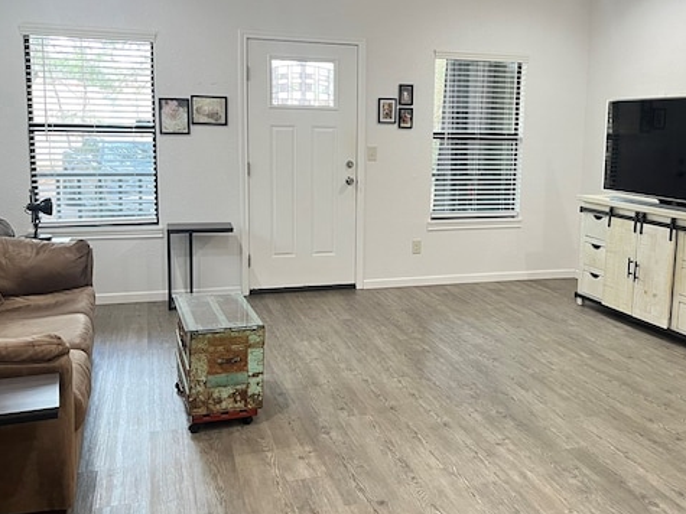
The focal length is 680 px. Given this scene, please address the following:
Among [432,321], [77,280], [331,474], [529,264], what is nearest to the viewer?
[331,474]

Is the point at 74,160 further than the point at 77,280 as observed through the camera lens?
Yes

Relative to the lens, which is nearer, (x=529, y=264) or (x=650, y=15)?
(x=650, y=15)

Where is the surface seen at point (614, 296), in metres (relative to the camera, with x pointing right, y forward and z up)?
(2.02, 4.93, -0.30)

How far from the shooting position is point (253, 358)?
10.3ft

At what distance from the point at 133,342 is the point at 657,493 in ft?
10.4

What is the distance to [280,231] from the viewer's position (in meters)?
5.64

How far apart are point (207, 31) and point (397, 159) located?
1857mm

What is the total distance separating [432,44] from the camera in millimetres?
5694

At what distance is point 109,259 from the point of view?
5.33 meters

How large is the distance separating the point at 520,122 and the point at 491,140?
33 cm

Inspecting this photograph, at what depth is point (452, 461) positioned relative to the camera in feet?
9.44

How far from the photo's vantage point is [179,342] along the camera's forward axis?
139 inches

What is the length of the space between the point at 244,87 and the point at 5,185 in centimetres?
187

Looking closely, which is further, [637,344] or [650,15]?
[650,15]

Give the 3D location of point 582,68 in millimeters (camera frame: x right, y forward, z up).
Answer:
(2227, 6086, 1751)

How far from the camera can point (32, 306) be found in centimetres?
353

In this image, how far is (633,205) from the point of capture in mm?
4687

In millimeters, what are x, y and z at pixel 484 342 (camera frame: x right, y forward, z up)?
(935, 4449, -566)

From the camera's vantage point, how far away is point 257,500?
8.53 ft

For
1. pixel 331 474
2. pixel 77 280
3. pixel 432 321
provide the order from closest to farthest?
pixel 331 474, pixel 77 280, pixel 432 321

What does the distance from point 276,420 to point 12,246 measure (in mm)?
1755

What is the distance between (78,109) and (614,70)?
14.5 feet
